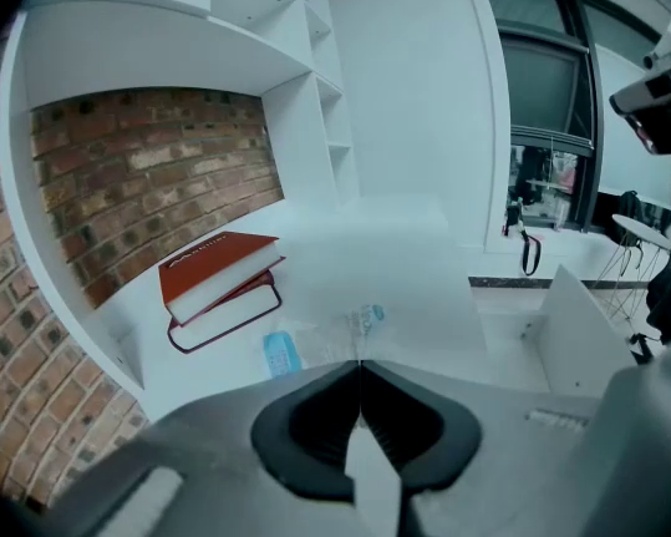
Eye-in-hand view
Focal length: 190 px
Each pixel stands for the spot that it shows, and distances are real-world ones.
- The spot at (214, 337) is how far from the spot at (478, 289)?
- 155.9 cm
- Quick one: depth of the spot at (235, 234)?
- 34.8 cm
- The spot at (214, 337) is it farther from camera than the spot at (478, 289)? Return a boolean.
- false
